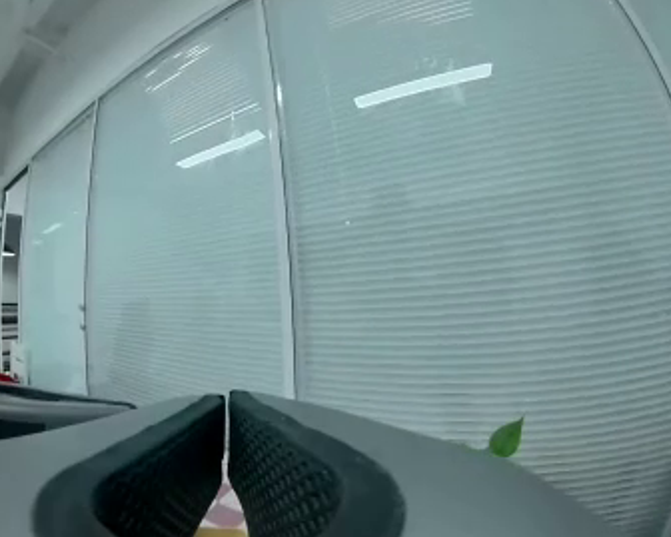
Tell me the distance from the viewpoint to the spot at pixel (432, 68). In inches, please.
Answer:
about 29.1 in
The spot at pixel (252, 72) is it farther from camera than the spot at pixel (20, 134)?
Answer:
no
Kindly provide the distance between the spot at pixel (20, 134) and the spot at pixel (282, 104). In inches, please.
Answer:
about 105.8 in
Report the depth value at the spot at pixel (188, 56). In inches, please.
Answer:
about 38.6 in
